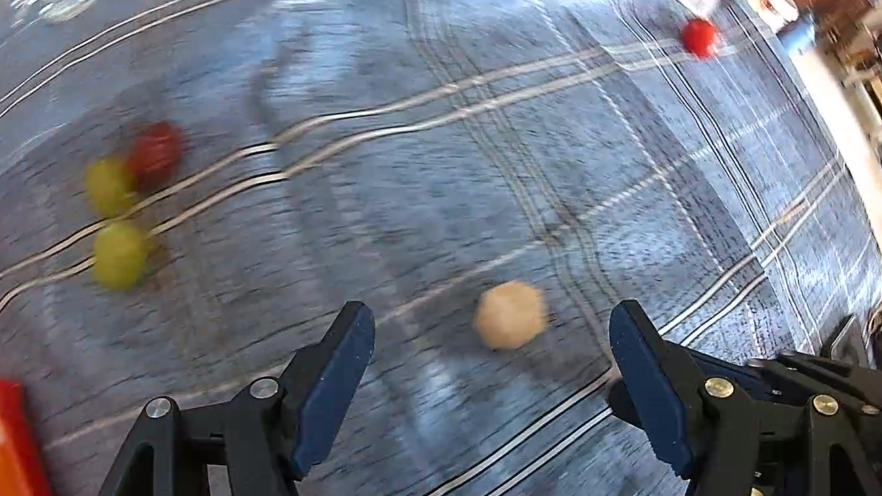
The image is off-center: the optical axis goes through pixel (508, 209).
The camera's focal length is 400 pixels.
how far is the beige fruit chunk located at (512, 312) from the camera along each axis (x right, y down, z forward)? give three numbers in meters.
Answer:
(0.008, 0.040, 0.141)
